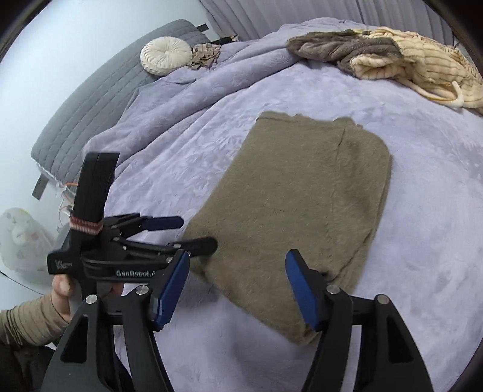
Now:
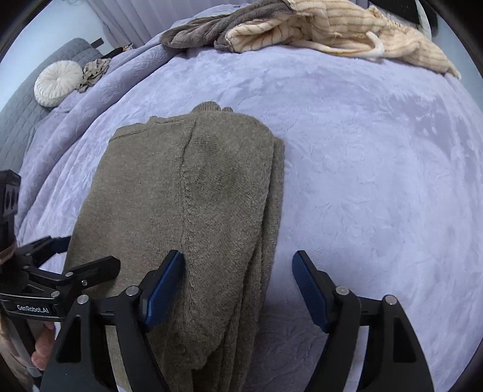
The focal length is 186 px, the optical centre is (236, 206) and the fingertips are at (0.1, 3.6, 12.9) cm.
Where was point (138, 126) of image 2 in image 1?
[286, 116]
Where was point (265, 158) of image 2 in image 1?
[384, 164]
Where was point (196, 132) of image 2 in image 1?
[345, 137]
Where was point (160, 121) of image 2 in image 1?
[310, 120]
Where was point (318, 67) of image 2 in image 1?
[417, 110]
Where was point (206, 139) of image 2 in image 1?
[354, 143]
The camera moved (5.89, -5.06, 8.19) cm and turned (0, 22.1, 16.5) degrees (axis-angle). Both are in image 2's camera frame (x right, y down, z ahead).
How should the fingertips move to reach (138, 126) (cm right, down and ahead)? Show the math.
Match in image 1: (286, 116)
Lens distortion: too large to triangulate
Estimated depth: about 19.2 cm
Right of the camera: about -12.1 cm
Down from the camera: about -9.9 cm
Offset = (right, down, depth) - fingertips = (-12.1, -9.9, 19.2) - (0.1, 3.6, 12.9) = (-12.2, -13.5, 6.3) cm
Between the fingers? no
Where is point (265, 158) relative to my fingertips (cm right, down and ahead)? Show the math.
Match in image 1: (384, 164)
Lens distortion: too large to triangulate
Estimated depth: about 13.1 cm
Right of the camera = (x - centre x) * depth / focal length = (265 - 236) * 13.1 / 186 = 2.0 cm
Down from the camera = (y - centre y) * depth / focal length = (158 - 206) * 13.1 / 186 = -3.4 cm
Offset = (right, down, depth) - fingertips = (2.0, -3.4, 13.1) - (0.1, 3.6, 12.9) = (1.9, -7.0, 0.2) cm
Between the fingers? no
